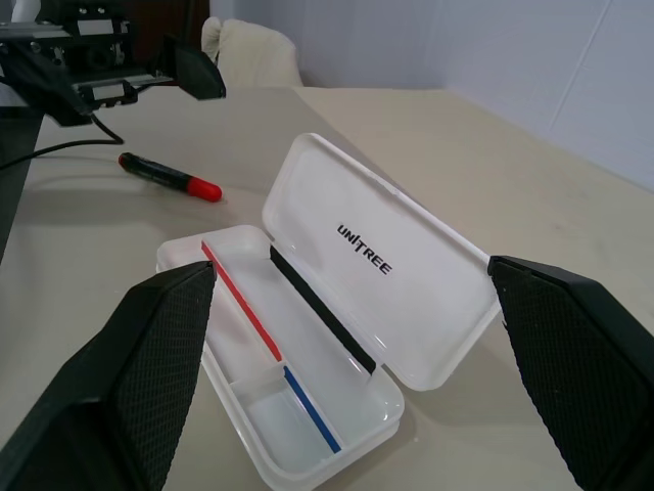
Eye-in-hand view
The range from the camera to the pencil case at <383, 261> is 25.1 cm.
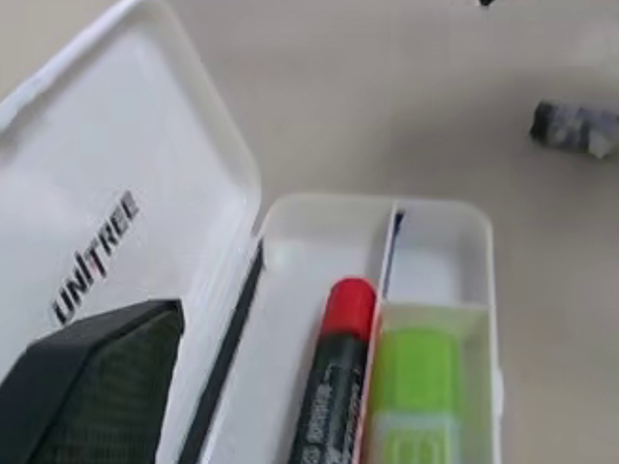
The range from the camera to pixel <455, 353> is 23.5 cm.
